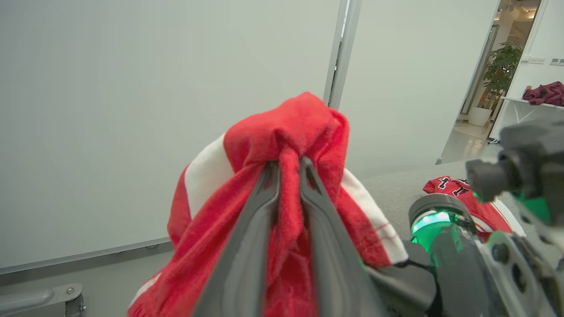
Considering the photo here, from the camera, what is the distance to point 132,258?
0.662 m

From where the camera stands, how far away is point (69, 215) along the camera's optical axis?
20.19 inches

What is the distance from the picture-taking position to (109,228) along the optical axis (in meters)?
0.573

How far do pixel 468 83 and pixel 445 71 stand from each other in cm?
26.8

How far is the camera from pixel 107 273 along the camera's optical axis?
0.600 m

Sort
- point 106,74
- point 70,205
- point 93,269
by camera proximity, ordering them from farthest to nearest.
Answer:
point 93,269, point 70,205, point 106,74

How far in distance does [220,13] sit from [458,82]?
1274 millimetres

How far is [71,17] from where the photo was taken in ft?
1.271

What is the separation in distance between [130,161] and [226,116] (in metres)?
0.272

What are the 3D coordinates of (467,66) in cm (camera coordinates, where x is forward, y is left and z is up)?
(112.7, -100.4, 46.0)

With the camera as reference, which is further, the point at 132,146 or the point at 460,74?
the point at 460,74

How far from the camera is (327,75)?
2.420 feet

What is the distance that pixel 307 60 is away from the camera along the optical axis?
0.677 meters

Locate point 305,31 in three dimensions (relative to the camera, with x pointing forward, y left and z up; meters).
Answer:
(0.637, -0.069, 0.357)

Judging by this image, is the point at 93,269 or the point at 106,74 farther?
the point at 93,269

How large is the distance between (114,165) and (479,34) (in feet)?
5.498

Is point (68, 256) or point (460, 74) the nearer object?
point (68, 256)

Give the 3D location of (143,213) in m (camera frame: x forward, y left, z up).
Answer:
(0.603, 0.398, -0.181)

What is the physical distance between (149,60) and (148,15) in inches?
3.70

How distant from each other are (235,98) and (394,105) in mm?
725

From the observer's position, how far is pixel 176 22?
475 millimetres

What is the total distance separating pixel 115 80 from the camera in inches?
18.20

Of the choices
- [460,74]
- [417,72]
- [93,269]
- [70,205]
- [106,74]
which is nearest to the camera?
[106,74]
